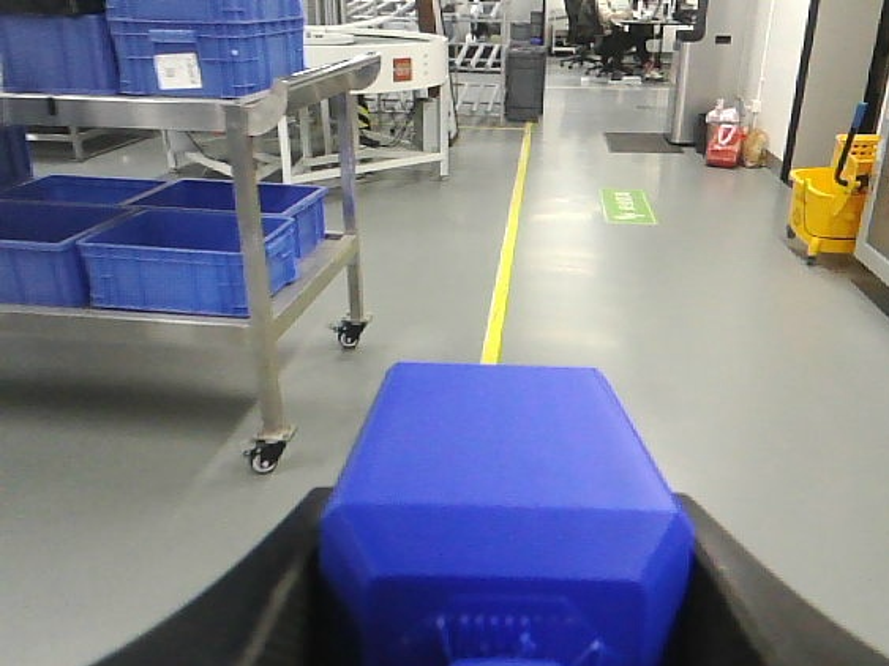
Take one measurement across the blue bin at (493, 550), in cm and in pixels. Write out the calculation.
True size ~ 4.5 cm
Endpoints: (323, 567), (690, 531)
Size in pixels = sqrt((690 - 323)**2 + (567 - 531)**2) = 369 px
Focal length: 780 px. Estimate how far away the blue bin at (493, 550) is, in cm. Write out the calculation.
Distance = focal length * true size / size in pixels = 780 * 4.5 / 369 = 9.5 cm
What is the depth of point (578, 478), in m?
0.102
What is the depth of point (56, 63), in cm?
171.3
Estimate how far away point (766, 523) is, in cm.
181.0
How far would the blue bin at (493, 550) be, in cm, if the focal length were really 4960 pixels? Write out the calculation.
Distance = focal length * true size / size in pixels = 4960 * 4.5 / 369 = 60.5 cm
